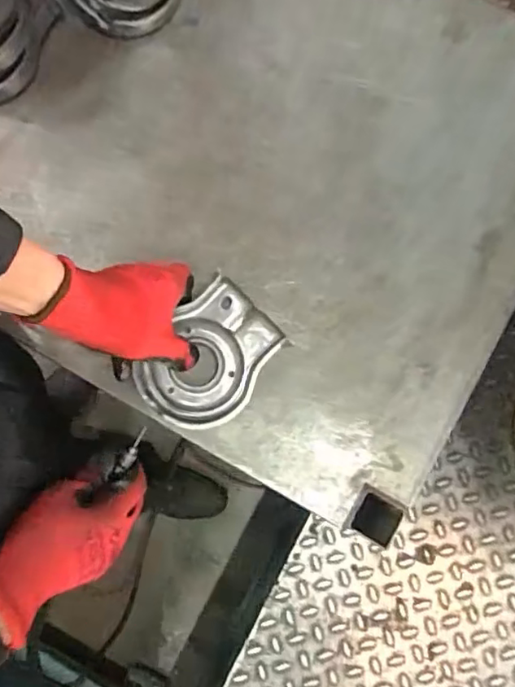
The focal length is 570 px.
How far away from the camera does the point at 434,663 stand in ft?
2.904

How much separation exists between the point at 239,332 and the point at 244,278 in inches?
2.05

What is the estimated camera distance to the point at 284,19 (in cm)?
55.0

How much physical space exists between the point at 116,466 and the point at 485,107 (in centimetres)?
46.9

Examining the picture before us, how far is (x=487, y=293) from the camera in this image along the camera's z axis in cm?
52.6

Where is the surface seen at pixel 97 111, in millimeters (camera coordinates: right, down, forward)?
(-152, -216, 523)

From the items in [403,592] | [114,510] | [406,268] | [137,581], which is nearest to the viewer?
[114,510]

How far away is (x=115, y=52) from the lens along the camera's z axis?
0.539 meters

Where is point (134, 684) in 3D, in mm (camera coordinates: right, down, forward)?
(-246, 673, 1079)

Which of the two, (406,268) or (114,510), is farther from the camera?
(406,268)

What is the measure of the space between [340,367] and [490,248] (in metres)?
0.173

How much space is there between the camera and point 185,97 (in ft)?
1.745

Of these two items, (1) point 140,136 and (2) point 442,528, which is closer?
(1) point 140,136

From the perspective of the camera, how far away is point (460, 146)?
547 millimetres

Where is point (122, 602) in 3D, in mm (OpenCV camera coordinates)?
(-277, 525, 1108)

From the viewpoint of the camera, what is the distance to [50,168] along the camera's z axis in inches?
20.23

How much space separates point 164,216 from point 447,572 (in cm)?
72.8

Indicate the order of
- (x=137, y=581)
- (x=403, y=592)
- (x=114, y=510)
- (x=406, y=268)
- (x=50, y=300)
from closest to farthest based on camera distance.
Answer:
1. (x=50, y=300)
2. (x=114, y=510)
3. (x=406, y=268)
4. (x=403, y=592)
5. (x=137, y=581)

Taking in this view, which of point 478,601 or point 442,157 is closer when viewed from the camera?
point 442,157

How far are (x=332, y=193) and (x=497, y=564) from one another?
0.695 m

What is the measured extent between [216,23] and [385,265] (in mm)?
282

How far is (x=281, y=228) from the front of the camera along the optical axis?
0.521 metres

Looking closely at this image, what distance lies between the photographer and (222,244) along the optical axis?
0.515 m
